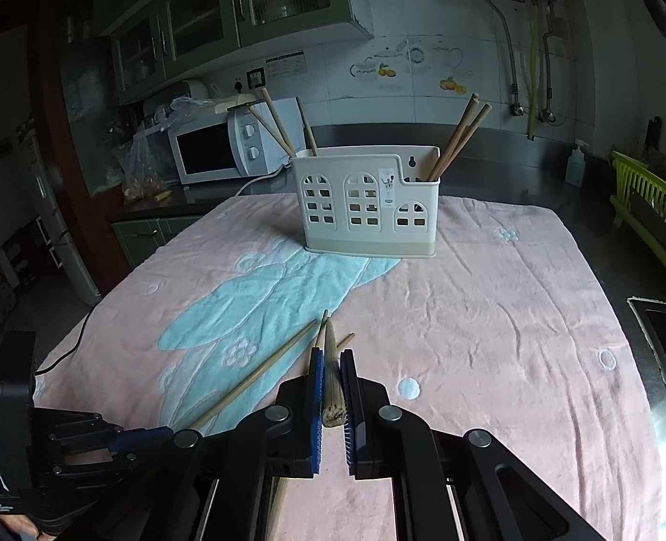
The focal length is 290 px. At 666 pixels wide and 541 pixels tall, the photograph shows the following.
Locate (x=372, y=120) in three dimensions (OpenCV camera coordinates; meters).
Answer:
(0.155, -0.588, 1.026)

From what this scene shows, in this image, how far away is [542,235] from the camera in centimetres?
41.4

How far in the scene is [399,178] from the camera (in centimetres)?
33.8

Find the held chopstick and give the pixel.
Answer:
[332, 379]

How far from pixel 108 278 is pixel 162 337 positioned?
114.3 centimetres

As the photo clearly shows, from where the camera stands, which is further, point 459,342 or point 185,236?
point 185,236

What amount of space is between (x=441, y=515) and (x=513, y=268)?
1.270ft

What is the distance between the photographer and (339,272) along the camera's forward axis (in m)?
0.384

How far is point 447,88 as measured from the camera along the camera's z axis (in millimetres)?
862

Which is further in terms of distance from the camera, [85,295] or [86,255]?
[85,295]

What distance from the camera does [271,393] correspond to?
242 millimetres

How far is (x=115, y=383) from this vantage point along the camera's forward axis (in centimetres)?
25.2

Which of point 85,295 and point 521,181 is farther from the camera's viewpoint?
point 85,295

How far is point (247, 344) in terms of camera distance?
299 millimetres

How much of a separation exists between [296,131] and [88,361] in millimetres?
996

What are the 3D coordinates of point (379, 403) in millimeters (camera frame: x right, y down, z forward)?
(15, 41, 83)

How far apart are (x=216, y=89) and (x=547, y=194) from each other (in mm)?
1269

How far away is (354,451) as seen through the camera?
2.55 inches

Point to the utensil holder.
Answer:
(367,199)
